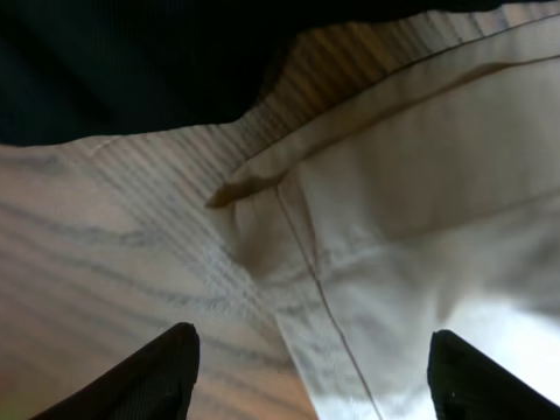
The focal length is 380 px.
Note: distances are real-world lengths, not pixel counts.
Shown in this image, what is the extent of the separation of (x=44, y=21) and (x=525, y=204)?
12.3cm

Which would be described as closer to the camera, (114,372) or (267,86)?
(114,372)

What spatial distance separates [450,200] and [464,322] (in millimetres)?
42

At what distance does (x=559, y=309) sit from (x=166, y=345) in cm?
10.9

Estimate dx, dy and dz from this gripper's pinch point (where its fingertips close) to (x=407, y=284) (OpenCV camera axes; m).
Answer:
(0.029, -0.013, 0.012)

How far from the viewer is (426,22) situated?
0.084m

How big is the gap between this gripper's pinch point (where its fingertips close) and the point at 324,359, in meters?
0.030

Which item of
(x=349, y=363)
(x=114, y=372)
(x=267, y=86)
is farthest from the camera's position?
(x=349, y=363)

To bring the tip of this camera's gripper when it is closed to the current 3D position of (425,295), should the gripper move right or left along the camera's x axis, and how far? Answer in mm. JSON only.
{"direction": "right", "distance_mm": 35}

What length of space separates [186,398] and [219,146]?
63 mm

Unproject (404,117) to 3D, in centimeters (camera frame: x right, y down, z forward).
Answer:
(3.1, -2.3, 9.1)

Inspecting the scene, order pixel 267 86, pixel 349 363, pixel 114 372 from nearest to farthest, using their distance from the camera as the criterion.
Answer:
pixel 114 372, pixel 267 86, pixel 349 363

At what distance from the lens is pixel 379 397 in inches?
4.81

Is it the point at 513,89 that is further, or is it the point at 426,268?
the point at 426,268

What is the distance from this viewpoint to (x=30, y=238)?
0.122 m

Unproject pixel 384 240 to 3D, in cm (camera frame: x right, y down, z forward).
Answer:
(2.9, 0.9, 10.2)

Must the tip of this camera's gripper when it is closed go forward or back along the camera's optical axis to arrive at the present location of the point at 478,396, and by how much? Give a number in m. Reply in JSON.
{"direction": "back", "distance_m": 0.029}

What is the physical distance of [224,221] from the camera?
0.363ft

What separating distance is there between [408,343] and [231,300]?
57mm

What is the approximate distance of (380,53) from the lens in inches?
3.47

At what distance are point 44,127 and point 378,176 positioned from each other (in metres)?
0.084

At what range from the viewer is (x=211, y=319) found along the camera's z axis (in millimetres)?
125

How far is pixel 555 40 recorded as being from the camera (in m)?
0.081

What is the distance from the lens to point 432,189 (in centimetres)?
9.6

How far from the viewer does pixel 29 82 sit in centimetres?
9.3

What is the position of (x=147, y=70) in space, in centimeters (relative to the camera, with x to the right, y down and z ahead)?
(-3.0, -3.2, 8.9)

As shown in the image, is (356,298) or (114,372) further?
(356,298)
